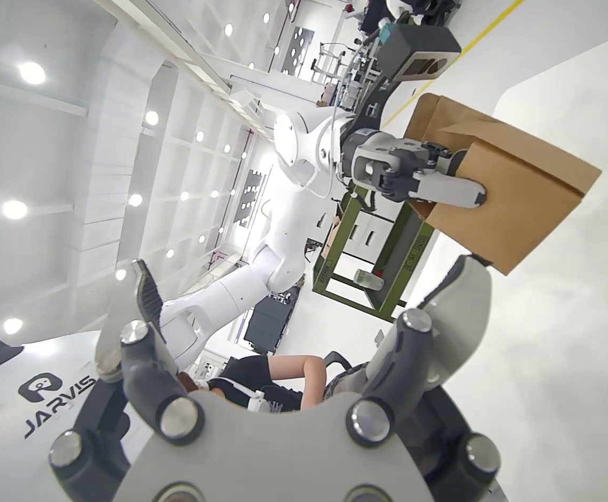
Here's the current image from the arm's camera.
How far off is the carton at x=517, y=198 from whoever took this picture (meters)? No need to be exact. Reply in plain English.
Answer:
The camera is separated from the carton at x=517, y=198 by 0.19 m.
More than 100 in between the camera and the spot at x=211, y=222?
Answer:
yes
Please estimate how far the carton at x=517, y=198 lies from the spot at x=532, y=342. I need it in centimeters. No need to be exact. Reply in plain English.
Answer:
The actual distance between the carton at x=517, y=198 and the spot at x=532, y=342 is close to 26 cm.
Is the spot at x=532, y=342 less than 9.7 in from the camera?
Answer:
no
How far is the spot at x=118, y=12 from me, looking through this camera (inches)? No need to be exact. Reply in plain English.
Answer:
The estimated depth of the spot at x=118, y=12 from the camera is 110 in.
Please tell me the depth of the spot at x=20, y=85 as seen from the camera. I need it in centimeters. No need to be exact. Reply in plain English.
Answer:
The estimated depth of the spot at x=20, y=85 from the camera is 237 cm.
